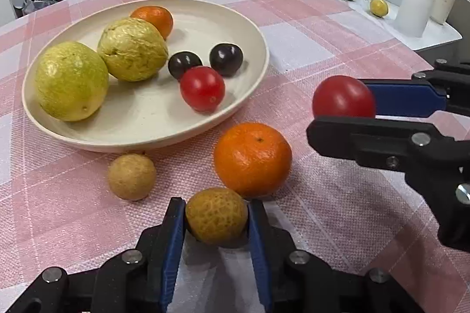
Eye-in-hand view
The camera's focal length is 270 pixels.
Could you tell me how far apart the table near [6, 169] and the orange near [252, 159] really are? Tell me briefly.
Roughly 17 cm.
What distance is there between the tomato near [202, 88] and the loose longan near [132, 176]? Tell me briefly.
7 cm or so.
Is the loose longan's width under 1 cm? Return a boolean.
false
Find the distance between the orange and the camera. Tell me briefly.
Roughly 12 cm from the viewpoint.
